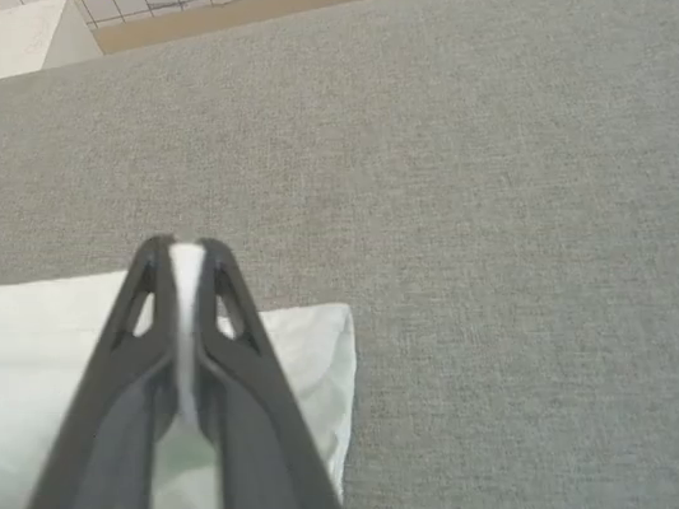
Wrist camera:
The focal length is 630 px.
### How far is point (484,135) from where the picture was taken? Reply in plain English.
Approximately 32.1cm.

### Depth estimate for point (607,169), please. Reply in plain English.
30.3cm or so.

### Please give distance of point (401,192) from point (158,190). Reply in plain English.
Straight line: 12.5cm.

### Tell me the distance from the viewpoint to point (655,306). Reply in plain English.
26.8cm or so.

